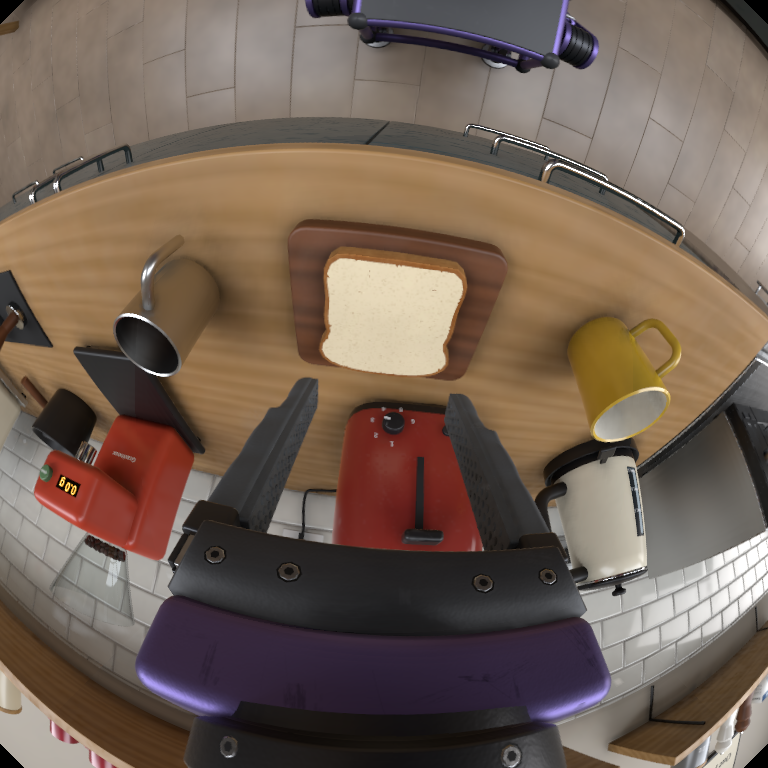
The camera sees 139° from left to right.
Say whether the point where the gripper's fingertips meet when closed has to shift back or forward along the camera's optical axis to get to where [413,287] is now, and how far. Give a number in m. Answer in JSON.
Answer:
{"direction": "forward", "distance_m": 0.042}

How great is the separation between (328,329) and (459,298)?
0.103 meters

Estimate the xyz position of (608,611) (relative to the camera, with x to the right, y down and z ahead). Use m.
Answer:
(0.531, 0.538, 0.477)

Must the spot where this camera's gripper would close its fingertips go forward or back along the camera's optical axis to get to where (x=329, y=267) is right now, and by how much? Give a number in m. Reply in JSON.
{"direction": "forward", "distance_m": 0.034}

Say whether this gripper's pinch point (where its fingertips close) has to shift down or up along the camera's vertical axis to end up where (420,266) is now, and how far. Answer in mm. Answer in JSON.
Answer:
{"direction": "up", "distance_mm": 85}

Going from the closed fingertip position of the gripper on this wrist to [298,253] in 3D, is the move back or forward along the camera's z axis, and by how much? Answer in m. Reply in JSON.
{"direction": "forward", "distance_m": 0.039}

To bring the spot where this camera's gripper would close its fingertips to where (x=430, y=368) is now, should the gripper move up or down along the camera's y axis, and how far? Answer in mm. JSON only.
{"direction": "up", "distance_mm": 22}

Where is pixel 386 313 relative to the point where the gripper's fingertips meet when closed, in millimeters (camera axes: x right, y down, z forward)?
(2, -60, 62)

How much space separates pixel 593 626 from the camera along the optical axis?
18.04 inches

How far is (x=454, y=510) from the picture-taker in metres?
0.283

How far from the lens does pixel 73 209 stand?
0.548 feet

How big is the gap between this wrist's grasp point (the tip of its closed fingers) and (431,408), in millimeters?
194

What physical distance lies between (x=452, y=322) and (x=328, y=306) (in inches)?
3.67

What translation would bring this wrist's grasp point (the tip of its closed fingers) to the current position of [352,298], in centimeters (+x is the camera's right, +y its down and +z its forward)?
(-2.2, -7.0, 5.3)

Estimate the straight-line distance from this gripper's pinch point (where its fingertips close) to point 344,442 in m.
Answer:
0.205

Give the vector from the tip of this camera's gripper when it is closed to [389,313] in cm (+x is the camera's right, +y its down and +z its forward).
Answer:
(0.5, -6.0, 6.1)

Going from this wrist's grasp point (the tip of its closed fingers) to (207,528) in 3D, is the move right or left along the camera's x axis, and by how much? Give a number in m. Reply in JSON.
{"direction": "left", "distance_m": 0.036}

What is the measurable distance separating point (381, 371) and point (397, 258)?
0.360 feet

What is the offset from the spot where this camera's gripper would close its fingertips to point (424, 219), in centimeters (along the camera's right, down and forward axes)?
(2.9, -12.3, 3.2)

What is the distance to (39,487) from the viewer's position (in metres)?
0.208
